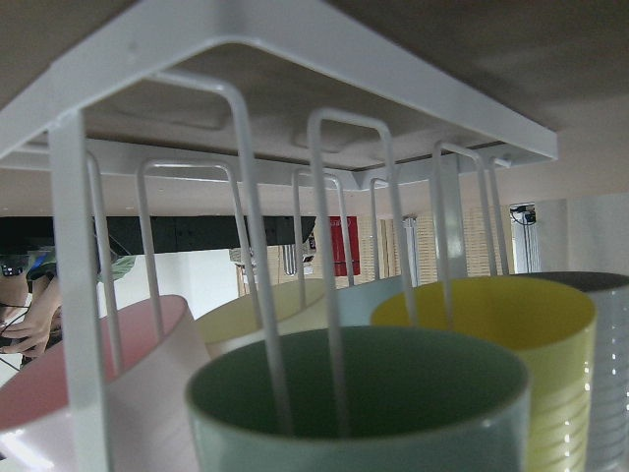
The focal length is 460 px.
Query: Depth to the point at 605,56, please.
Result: 13.4 centimeters.
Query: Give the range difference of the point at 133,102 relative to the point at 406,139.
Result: -8.6 centimeters.
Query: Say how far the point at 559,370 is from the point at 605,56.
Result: 9.3 centimeters.
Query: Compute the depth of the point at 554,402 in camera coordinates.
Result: 13.3 centimeters.
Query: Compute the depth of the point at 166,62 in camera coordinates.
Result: 8.2 centimeters.
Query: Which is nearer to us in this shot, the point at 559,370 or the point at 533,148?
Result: The point at 559,370.
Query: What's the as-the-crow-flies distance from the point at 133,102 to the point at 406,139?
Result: 13.5 centimeters.
